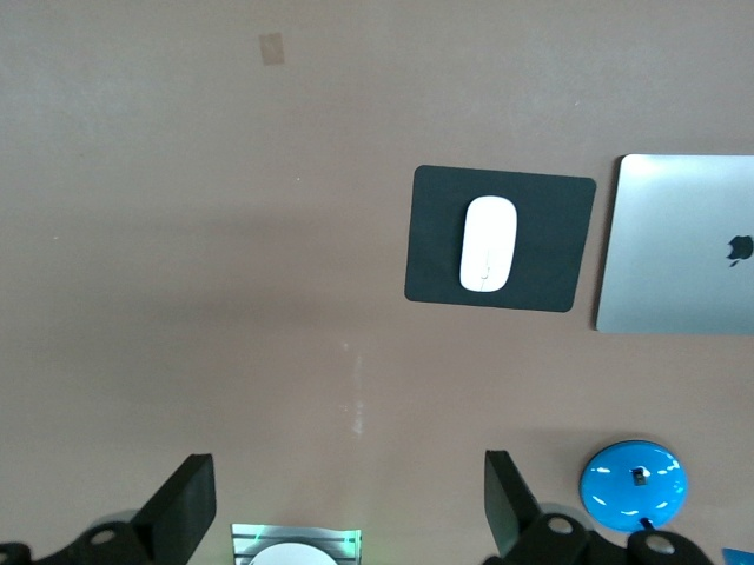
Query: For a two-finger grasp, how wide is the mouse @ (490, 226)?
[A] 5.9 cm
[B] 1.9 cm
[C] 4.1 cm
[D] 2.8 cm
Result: [A] 5.9 cm
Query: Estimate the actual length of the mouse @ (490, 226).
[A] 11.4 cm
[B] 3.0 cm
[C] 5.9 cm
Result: [A] 11.4 cm
